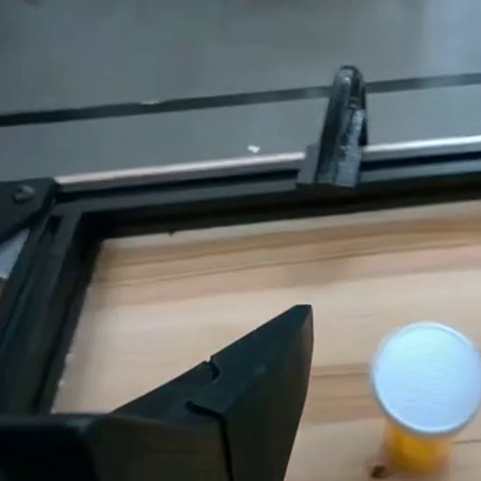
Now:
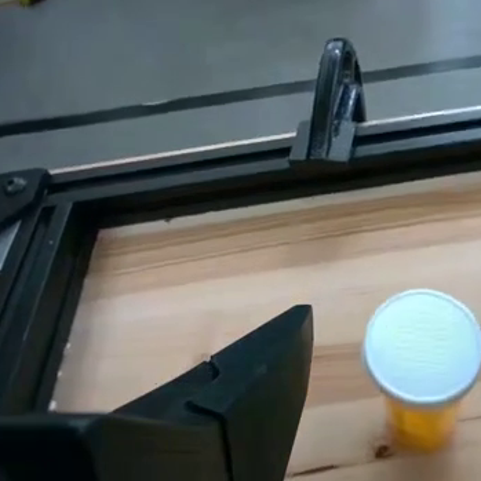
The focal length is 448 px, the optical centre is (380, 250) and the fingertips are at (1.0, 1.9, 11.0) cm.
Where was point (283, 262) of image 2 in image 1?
[284, 281]
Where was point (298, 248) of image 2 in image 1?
[300, 269]
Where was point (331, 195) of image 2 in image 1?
[333, 217]
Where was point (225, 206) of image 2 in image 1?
[228, 222]
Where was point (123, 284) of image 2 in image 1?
[126, 296]
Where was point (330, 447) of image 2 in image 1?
[326, 466]
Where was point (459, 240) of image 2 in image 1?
[457, 267]
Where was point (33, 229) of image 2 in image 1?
[40, 238]
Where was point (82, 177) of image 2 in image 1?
[89, 188]
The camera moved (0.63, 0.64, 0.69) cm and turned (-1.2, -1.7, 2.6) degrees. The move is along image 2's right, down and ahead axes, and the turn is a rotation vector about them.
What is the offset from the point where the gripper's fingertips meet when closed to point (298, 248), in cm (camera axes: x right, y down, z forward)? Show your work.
Same point in image 1: (300, 269)
Lens distortion: small
Corrected for the turn = (300, 269) rotated by (1.2, 1.7, -2.6) degrees = (314, 263)
Shift in x = 314 - 298 = 16 px
Pixels from centre = 314 - 380 = -66 px
Depth = (focal length * move right - pixels from centre * move ahead) / shift = (448 * 0.63 - (-66) * 0.69) / 16 = (282.24 - (-45.54)) / 16 = 327.78 / 16 = 20.5 cm
Right of the camera = (x - centre x) * depth / focal length = (298 - 380) * 20.5 / 448 = -3.8 cm
Down from the camera = (y - centre y) * depth / focal length = (248 - 250) * 20.5 / 448 = -0.1 cm
Offset = (right, down, depth) - fingertips = (-3.8, -0.1, 20.5) - (1.0, 1.9, 11.0) = (-4.8, -2.0, 9.5) cm
Between the fingers? no
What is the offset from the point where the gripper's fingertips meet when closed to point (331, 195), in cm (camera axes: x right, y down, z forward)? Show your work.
Same point in image 1: (333, 217)
Lens distortion: small
Corrected for the turn = (333, 217) rotated by (1.2, 1.7, -2.6) degrees = (345, 210)
Shift in y = 210 - 195 = 15 px
Pixels from centre = 210 - 250 = -40 px
Depth = (focal length * move down - pixels from centre * move ahead) / shift = (448 * 0.64 - (-40) * 0.69) / 15 = (286.72 - (-27.6)) / 15 = 314.32 / 15 = 21.0 cm
Right of the camera = (x - centre x) * depth / focal length = (331 - 380) * 21.0 / 448 = -2.3 cm
Down from the camera = (y - centre y) * depth / focal length = (195 - 250) * 21.0 / 448 = -2.6 cm
Offset = (right, down, depth) - fingertips = (-2.3, -2.6, 21.0) - (1.0, 1.9, 11.0) = (-3.3, -4.5, 10.0) cm
Between the fingers? no
